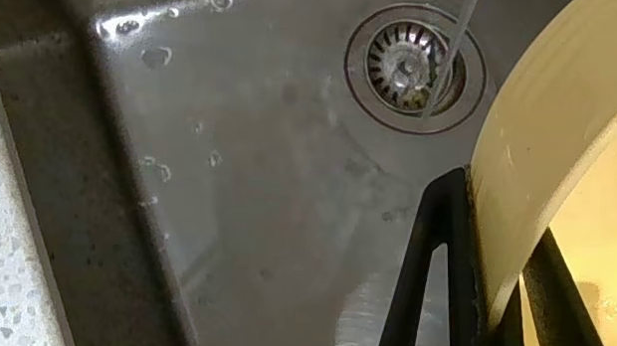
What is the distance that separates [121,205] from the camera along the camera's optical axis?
468 mm

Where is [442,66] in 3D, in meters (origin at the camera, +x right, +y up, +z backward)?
(0.115, 0.090, -0.547)

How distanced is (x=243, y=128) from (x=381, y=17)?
0.510ft

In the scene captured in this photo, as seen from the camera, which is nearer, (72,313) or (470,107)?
(72,313)

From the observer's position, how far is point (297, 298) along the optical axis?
0.483m

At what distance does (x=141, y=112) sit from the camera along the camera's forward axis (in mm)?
535

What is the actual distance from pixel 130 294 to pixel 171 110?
18.6cm

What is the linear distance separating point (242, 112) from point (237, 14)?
3.54 inches

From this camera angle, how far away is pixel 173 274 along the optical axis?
49.0 cm

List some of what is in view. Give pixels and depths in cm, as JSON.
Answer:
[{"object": "ribbed drain strainer", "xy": [411, 68], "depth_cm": 55.2}]

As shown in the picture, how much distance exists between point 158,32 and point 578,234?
0.465 metres

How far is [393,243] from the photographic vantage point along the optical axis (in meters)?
0.499

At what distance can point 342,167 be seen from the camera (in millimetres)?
521

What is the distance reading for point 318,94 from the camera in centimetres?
54.3

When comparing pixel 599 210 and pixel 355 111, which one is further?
pixel 355 111

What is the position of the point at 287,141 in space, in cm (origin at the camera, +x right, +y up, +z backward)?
(-1.4, 2.4, -52.8)

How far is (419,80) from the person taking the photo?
21.60 inches

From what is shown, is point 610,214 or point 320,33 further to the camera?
point 320,33
